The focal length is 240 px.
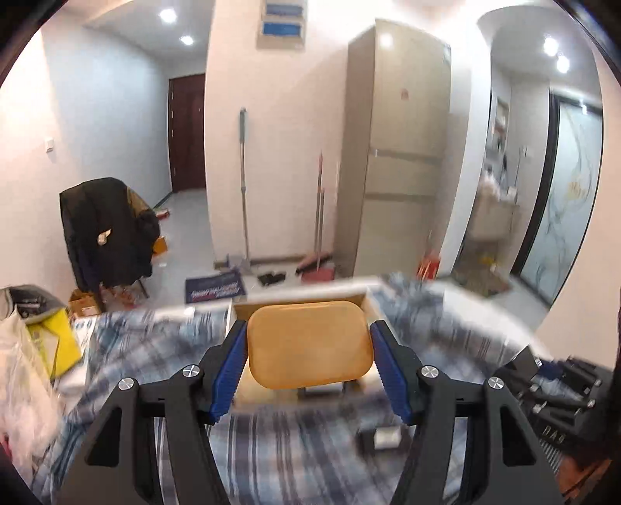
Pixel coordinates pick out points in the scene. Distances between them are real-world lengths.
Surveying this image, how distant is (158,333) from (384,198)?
1.253 meters

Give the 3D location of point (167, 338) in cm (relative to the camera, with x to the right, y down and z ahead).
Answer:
(-21.9, 11.6, 30.5)

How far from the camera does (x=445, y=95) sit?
96.1cm

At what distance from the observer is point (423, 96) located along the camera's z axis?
3.157 feet

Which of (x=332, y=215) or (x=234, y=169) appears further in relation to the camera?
(x=332, y=215)

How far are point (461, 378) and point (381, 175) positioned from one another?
1.119 metres

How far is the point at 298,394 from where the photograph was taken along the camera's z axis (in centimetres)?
27.7

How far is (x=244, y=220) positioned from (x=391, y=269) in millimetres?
1074

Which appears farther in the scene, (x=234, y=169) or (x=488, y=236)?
(x=488, y=236)

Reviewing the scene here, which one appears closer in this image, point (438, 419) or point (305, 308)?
point (438, 419)

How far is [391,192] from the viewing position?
1.249 metres

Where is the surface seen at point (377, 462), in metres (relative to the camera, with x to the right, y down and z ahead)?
(0.079, 0.237, 0.200)

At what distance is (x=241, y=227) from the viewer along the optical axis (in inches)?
65.57

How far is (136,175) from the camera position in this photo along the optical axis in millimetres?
2283

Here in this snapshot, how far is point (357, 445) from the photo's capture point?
223 mm

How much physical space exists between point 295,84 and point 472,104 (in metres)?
1.203

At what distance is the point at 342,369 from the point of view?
105mm

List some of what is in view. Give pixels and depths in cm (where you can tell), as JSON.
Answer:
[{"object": "dark coat", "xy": [105, 233]}, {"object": "open cardboard box", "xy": [299, 298]}, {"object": "fridge", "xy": [396, 155], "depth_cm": 113.8}, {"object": "orange block", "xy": [309, 344], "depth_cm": 10.7}, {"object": "dark mat", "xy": [215, 288], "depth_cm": 157.7}, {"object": "table", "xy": [485, 307], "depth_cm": 45.2}]
